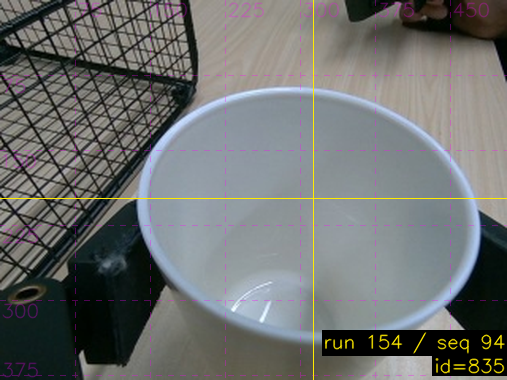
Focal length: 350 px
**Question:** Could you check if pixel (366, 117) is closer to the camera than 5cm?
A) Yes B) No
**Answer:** B

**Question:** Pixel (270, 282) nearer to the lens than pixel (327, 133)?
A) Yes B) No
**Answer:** B

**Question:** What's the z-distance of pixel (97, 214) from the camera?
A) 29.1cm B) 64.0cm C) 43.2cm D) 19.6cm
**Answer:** D

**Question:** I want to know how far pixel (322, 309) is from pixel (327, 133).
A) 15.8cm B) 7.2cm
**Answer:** B

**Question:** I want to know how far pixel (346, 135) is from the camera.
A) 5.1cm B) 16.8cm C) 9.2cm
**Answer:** C

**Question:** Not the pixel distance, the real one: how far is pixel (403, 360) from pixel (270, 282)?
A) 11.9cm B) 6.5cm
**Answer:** B

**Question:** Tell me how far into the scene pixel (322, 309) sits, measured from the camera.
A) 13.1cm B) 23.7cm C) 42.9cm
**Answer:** A

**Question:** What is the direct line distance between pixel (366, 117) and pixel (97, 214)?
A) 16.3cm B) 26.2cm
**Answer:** A

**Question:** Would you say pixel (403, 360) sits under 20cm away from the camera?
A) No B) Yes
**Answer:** B

